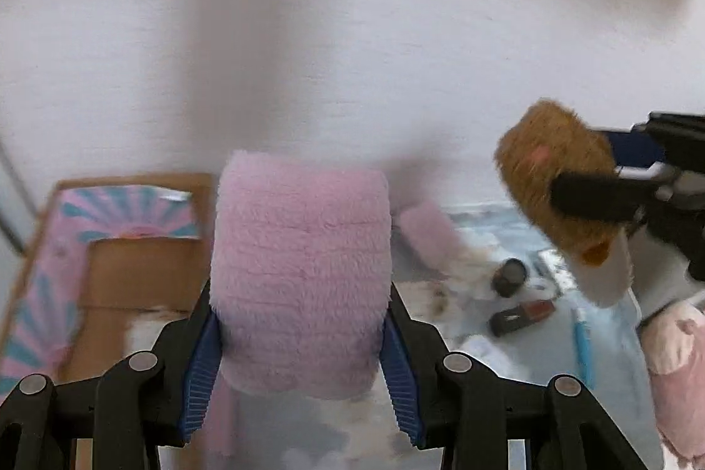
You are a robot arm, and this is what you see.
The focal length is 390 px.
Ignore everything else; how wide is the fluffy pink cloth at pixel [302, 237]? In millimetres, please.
I'd put it at 50 millimeters.

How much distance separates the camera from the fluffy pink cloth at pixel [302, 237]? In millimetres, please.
Roughly 107 millimeters.

